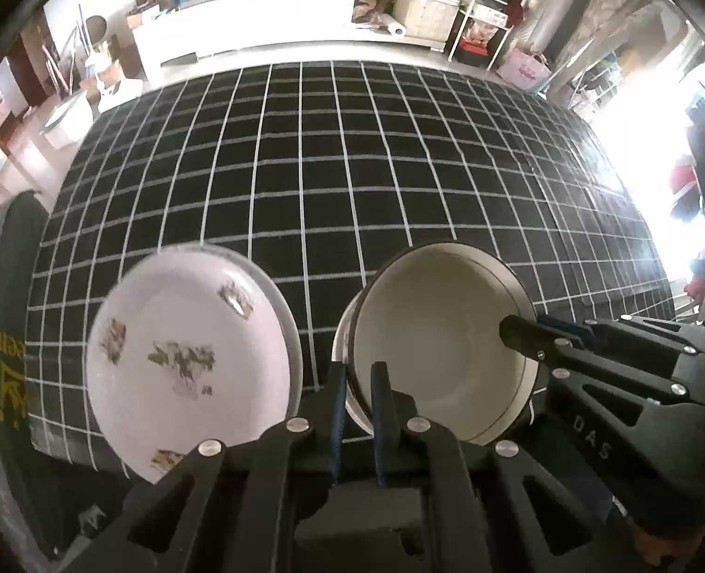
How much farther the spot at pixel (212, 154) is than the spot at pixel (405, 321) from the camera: 147 mm.
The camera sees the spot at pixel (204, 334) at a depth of 202 mm.
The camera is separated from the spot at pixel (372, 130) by 320 mm.
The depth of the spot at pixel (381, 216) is 276 mm.
